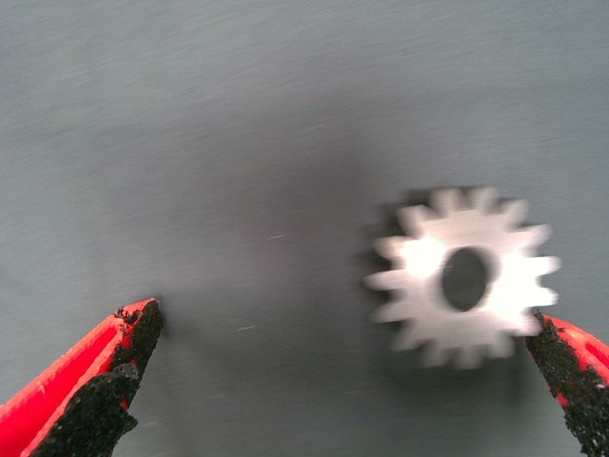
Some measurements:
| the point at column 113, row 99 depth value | 9.6 centimetres |
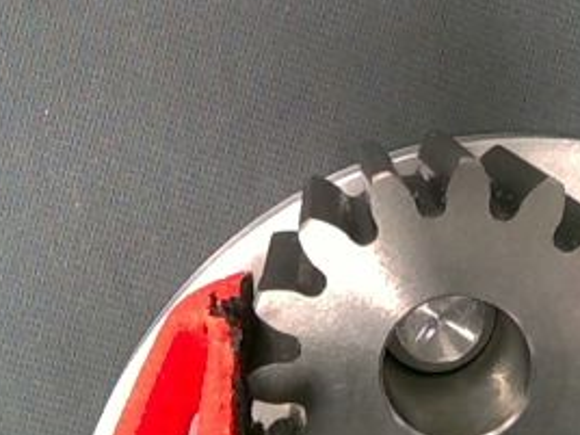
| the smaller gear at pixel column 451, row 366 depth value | 9.3 centimetres |
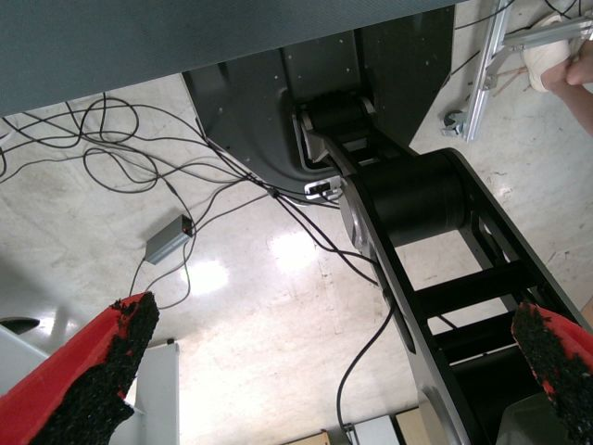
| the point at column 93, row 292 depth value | 159.8 centimetres |
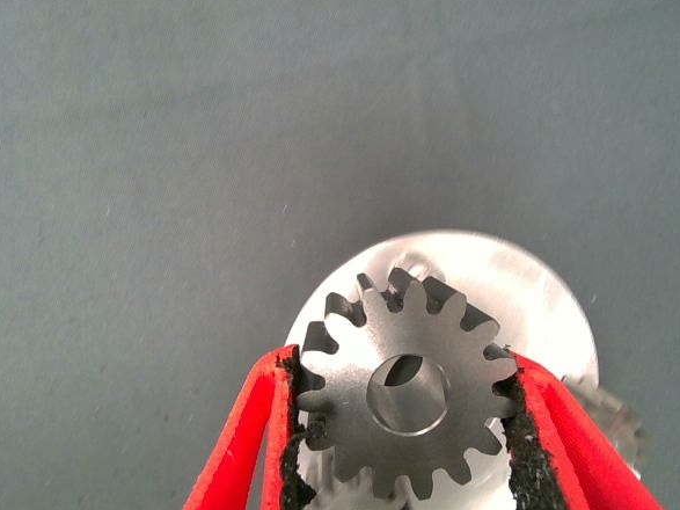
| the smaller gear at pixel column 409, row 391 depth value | 9.0 centimetres |
